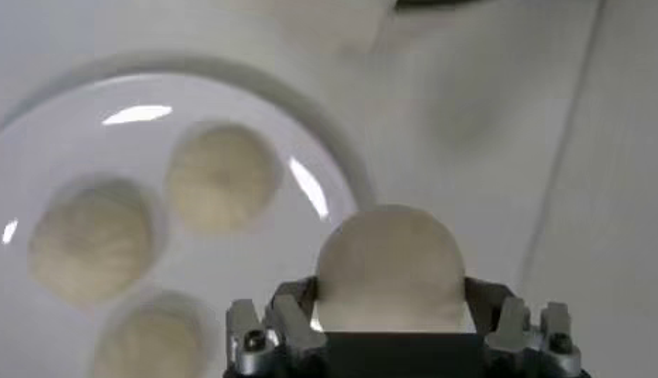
Given the spot at pixel (186, 288) and the spot at pixel (465, 354), the farther one from the lens is the spot at pixel (186, 288).
Between the spot at pixel (510, 86) and the spot at pixel (135, 129), the one that comes first in depth is the spot at pixel (135, 129).
From the viewpoint of this photo, the spot at pixel (82, 141) is 36.6 centimetres away.
The camera is separated from the spot at pixel (238, 68) by 39.7 centimetres.
